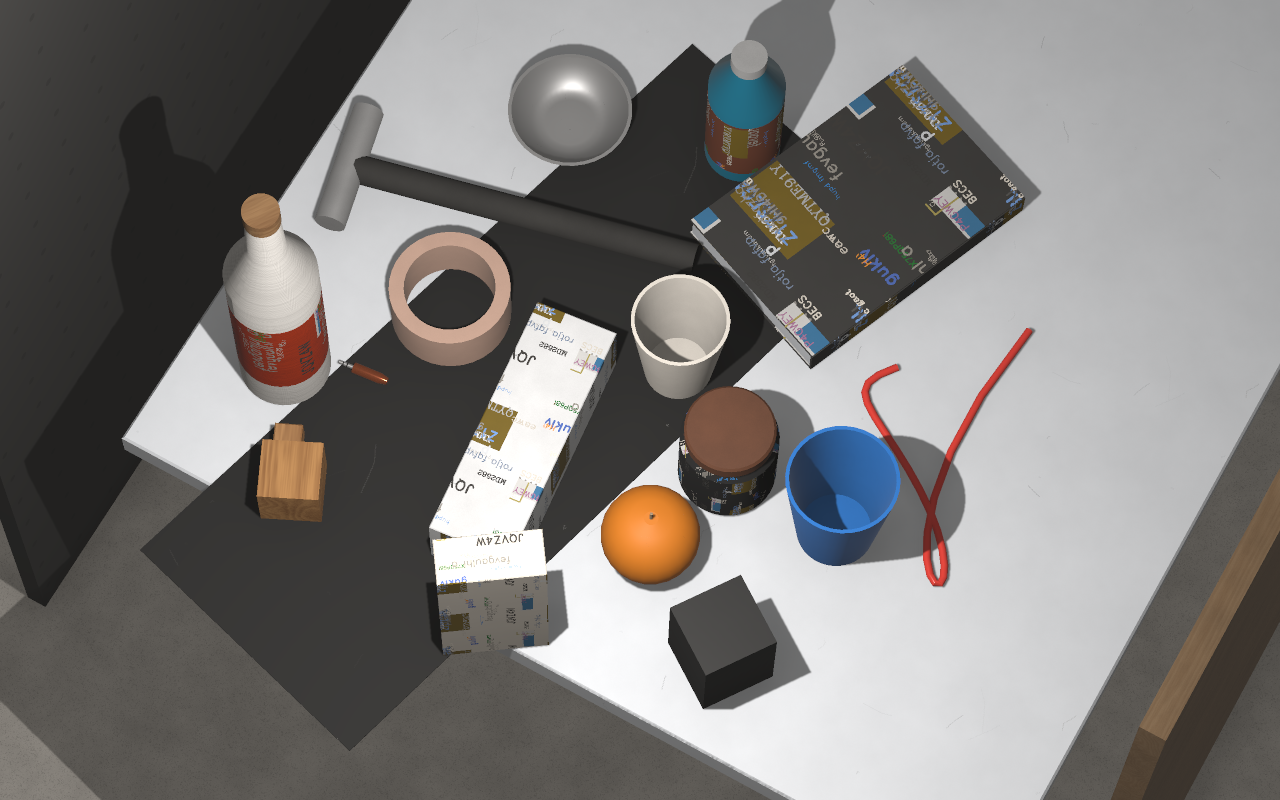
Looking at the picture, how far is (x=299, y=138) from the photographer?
4155 mm

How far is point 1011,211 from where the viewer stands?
3619 mm

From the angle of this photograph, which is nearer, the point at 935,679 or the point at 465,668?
the point at 935,679

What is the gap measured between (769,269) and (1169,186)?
1.164ft

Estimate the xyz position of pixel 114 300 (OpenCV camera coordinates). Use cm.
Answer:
(-47.3, -9.0, 386.9)

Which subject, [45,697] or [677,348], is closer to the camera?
[677,348]

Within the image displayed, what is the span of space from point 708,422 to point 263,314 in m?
0.37

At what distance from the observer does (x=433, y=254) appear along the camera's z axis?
357.7cm

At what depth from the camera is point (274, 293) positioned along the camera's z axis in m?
3.37

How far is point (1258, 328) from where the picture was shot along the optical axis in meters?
3.60

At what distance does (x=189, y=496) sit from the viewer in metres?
4.18

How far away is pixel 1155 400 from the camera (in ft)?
11.73

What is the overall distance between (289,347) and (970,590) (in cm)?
58.9

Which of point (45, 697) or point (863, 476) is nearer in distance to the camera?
point (863, 476)

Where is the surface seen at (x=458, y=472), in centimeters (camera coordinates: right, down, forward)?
(-14.7, 5.9, 347.2)

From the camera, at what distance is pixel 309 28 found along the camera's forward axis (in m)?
4.01

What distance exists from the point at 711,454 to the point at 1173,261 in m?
0.46
